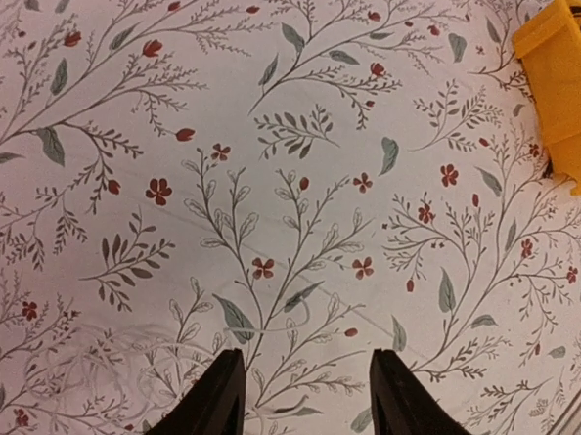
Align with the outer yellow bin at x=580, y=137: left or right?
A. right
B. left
A
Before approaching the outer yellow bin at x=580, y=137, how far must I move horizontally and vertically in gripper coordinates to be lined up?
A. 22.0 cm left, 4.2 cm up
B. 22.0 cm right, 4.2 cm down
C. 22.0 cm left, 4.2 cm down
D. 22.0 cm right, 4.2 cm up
D
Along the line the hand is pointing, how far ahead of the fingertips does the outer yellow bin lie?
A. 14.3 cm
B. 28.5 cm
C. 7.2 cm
A
